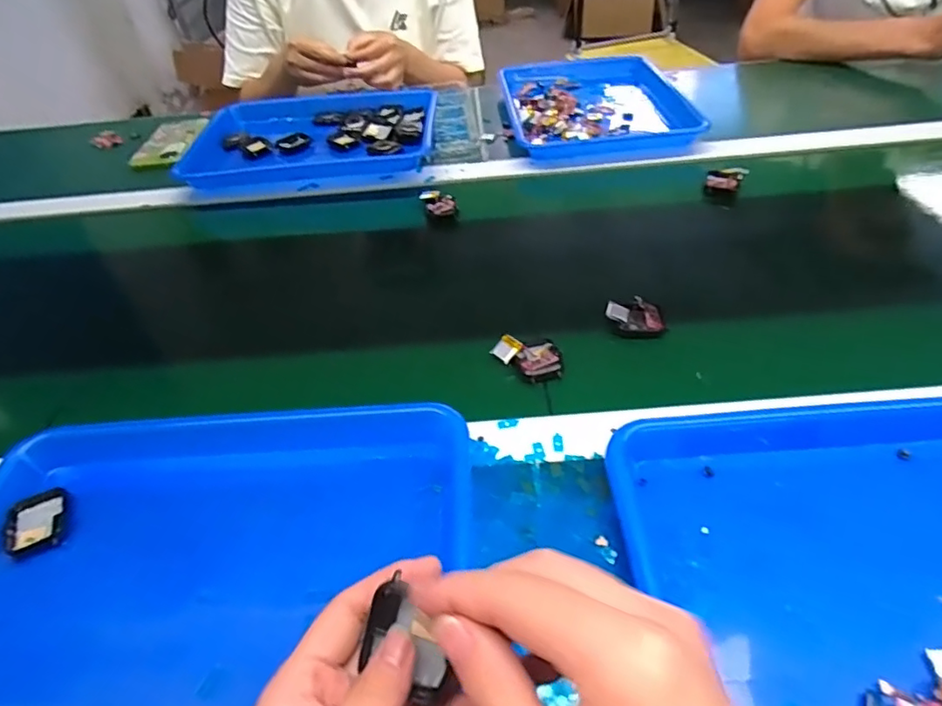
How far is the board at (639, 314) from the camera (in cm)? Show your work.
Endpoints: (605, 316), (662, 316)
True size: about 5.1 cm
Apparent size = 662 - 605 = 57 px
Focal length: about 570 px
Distance from the camera = focal length * true size / apparent size = 570 * 5.1 / 57 = 51.0 cm
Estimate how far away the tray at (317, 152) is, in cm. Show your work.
Endpoints: (174, 163), (433, 142)
True size: about 36.7 cm
Apparent size = sqrt((433 - 174)^2 + (163 - 142)^2) = 260 px
Distance from the camera = focal length * true size / apparent size = 570 * 36.7 / 260 = 80.5 cm
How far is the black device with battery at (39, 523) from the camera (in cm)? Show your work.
Endpoints: (64, 489), (6, 553)
True size: about 6.0 cm
Apparent size = sqrt((64 - 6)^2 + (553 - 489)^2) = 86 px
Distance from the camera = focal length * true size / apparent size = 570 * 6.0 / 86 = 39.8 cm
